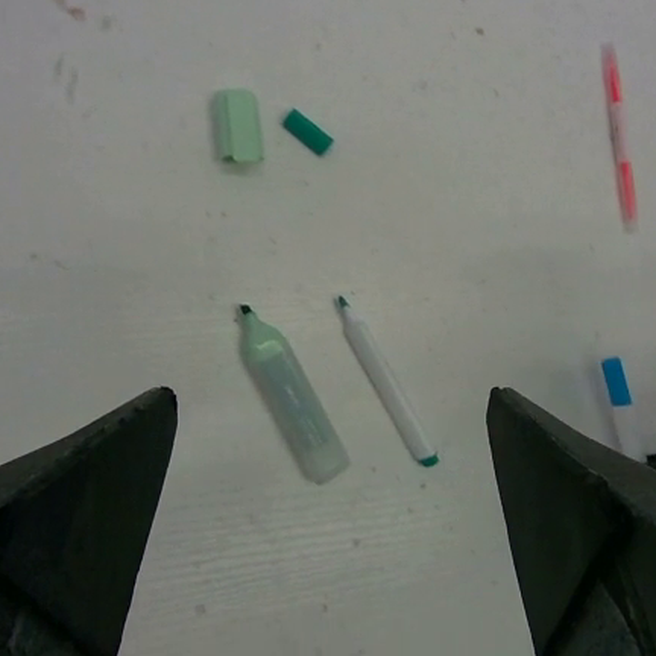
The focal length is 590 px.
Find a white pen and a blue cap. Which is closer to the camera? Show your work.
White pen: at (372, 360), depth ≈ 34.0 cm
Blue cap: at (615, 381), depth ≈ 40.9 cm
Depths: 34.0 < 40.9
Answer: white pen
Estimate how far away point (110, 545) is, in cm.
10.5
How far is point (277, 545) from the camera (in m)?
0.309
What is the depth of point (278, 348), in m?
0.314
